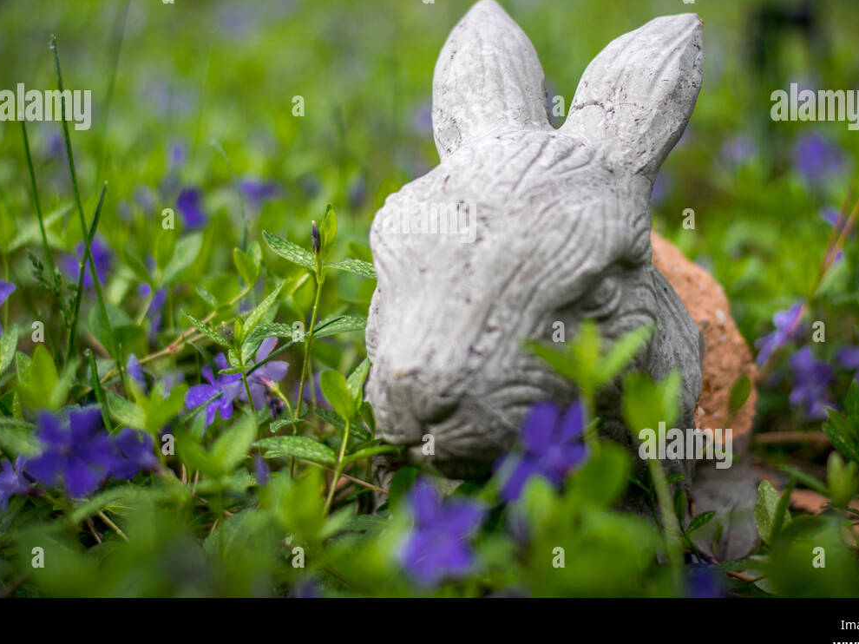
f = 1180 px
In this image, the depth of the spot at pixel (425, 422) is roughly 33.1 cm.
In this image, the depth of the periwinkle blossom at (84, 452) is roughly 33.6 cm.
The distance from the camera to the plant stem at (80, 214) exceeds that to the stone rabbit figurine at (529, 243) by 8.5 cm.
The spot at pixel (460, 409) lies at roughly 32.7 cm from the camera.
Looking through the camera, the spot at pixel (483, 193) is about 34.5 cm away.
